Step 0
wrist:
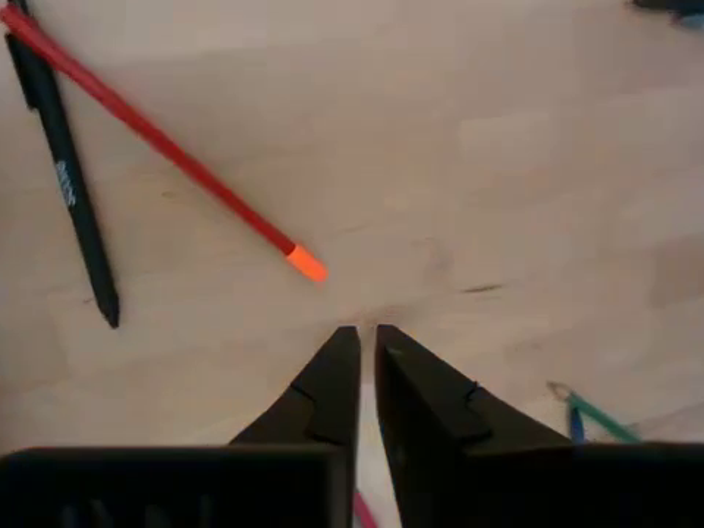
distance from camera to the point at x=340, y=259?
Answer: I'd say 25.5 centimeters.
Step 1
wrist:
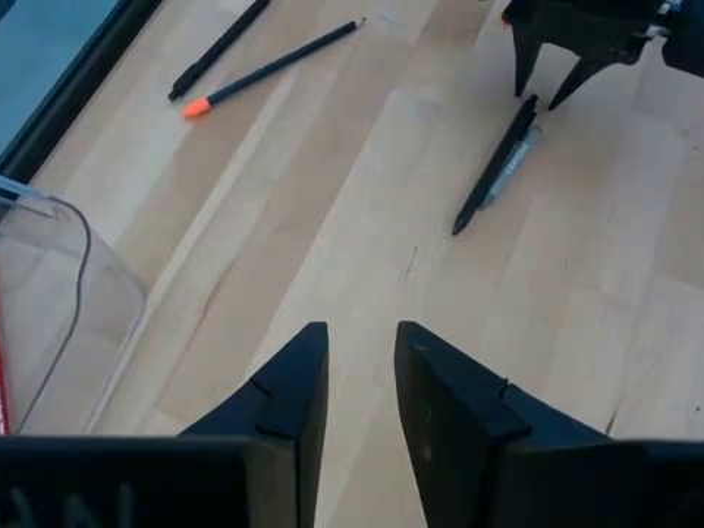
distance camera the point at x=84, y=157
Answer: It's roughly 38.8 centimeters from the lens.
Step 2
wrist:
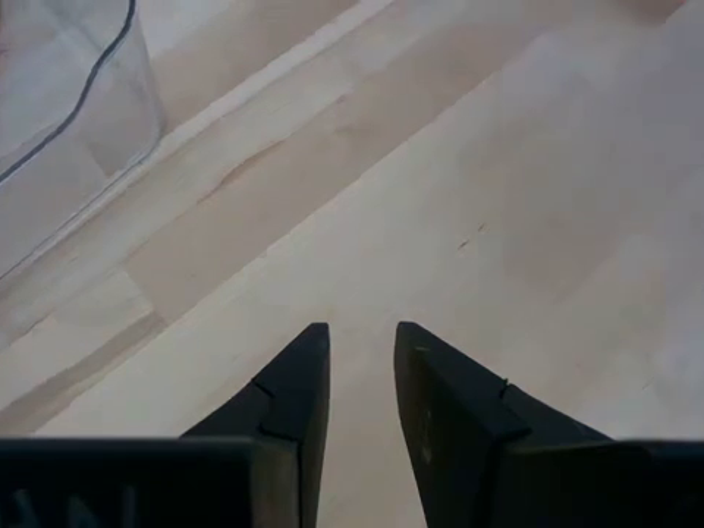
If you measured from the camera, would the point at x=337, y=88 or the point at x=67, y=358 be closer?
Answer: Looks like the point at x=67, y=358.
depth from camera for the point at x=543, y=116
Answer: It's about 32.9 centimeters away.
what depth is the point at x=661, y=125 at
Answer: Roughly 34.2 centimeters.
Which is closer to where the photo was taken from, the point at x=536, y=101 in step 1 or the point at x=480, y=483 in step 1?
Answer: The point at x=480, y=483 in step 1, I think.
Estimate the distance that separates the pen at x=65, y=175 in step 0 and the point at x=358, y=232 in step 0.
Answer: Around 14.1 centimeters, point to point.
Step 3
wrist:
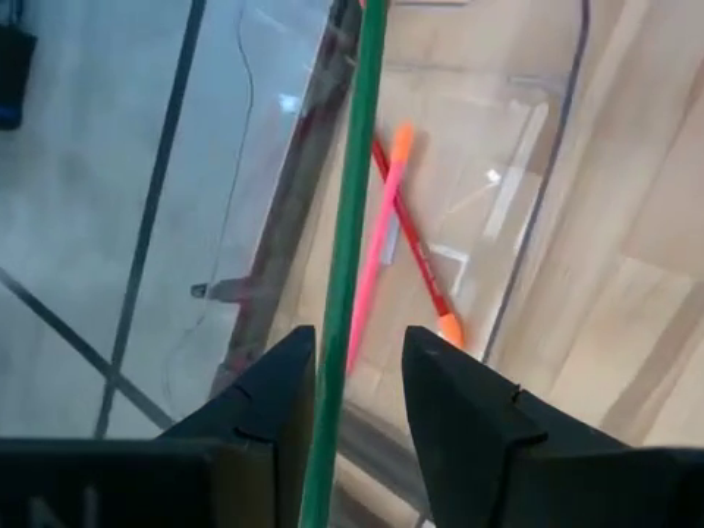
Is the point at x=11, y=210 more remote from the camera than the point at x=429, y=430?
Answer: Yes.
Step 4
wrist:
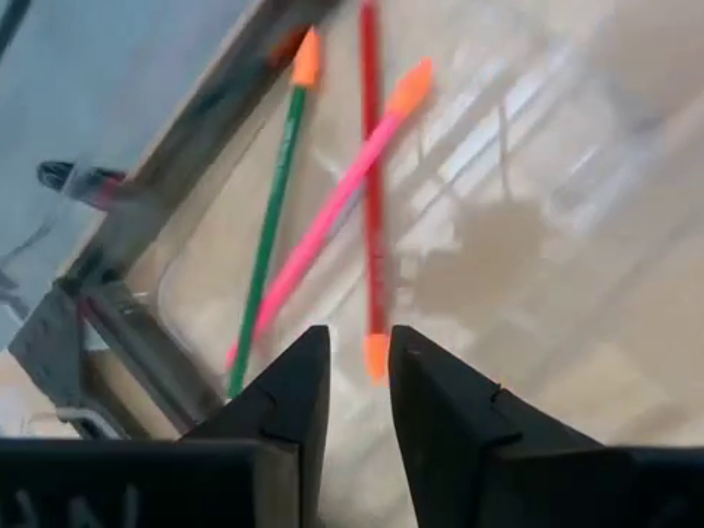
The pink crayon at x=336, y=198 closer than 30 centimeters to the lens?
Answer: Yes.
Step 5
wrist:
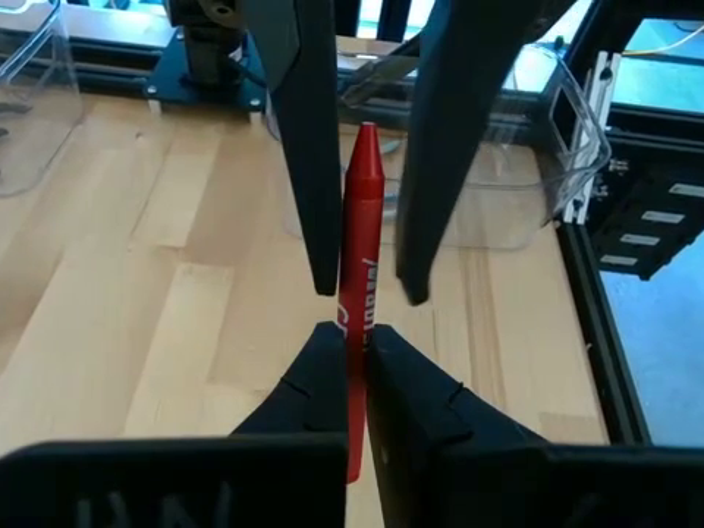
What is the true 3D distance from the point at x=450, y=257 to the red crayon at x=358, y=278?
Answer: My estimate is 33.5 centimeters.
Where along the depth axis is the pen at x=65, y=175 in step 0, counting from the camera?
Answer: Maybe 19.8 centimeters.
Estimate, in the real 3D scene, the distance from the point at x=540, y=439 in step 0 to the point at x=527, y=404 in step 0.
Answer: Around 29.1 centimeters, point to point.
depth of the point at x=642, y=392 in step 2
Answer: Roughly 30.7 centimeters from the viewpoint.
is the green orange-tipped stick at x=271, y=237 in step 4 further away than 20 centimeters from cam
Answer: Yes.
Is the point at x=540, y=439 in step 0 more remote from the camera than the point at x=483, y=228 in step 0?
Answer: No.
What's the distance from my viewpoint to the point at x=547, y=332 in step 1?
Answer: The camera is 34.9 centimeters from the point at x=547, y=332 in step 1.
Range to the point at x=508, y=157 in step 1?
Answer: Approximately 39.1 centimeters.
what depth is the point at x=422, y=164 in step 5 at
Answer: Looks like 8.9 centimeters.
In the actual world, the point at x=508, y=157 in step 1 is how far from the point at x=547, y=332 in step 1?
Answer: Roughly 14.1 centimeters in a straight line.
